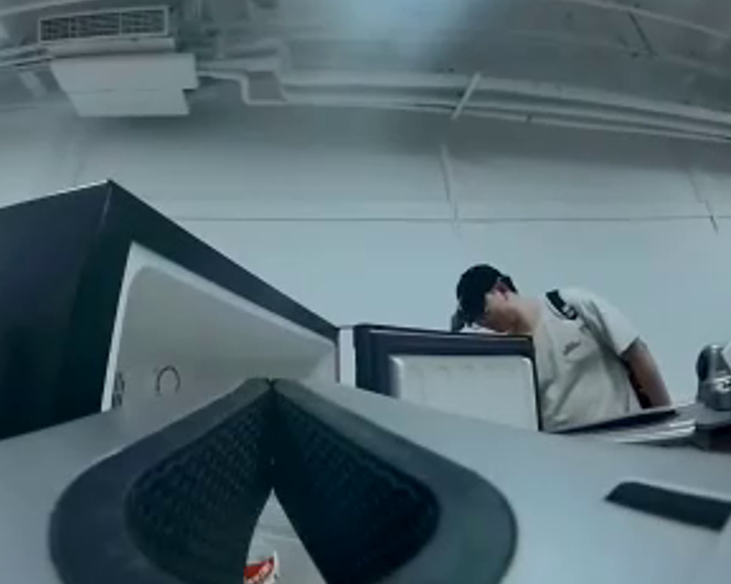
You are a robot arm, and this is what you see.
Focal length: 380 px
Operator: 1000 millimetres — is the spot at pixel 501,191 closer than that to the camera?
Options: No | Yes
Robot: No
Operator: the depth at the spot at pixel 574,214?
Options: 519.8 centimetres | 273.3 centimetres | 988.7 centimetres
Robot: 273.3 centimetres
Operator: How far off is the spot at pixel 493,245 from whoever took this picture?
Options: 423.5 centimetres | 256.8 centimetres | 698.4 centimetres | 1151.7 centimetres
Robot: 256.8 centimetres
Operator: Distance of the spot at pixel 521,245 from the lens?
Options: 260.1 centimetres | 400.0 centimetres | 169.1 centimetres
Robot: 260.1 centimetres
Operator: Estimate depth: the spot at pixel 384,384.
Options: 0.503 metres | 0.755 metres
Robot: 0.503 metres
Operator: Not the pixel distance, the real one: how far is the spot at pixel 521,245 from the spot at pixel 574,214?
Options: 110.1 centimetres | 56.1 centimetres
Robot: 56.1 centimetres
